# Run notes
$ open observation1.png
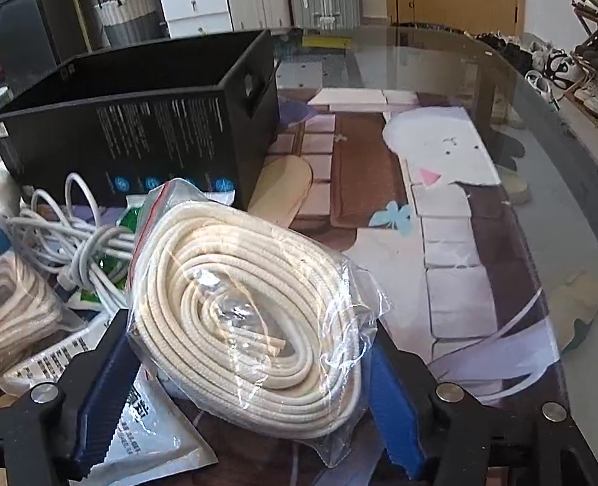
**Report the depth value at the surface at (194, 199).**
0.134 meters

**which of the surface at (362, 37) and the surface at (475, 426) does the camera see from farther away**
The surface at (362, 37)

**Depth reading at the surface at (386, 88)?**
0.338 meters

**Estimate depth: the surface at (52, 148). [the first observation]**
0.193 meters

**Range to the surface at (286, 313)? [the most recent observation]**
0.111 meters

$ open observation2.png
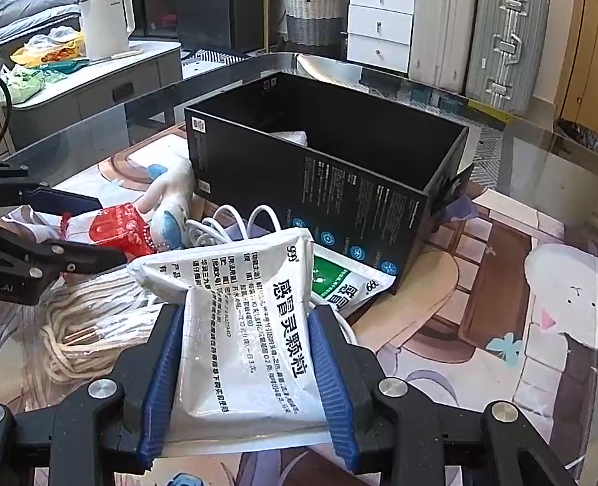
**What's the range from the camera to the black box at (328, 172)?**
0.213 meters

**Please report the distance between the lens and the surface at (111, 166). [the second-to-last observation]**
0.198 meters

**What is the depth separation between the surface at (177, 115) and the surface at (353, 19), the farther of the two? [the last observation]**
1.327 meters

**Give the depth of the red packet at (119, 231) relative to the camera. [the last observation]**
0.224 meters

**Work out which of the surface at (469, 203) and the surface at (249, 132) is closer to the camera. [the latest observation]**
The surface at (249, 132)

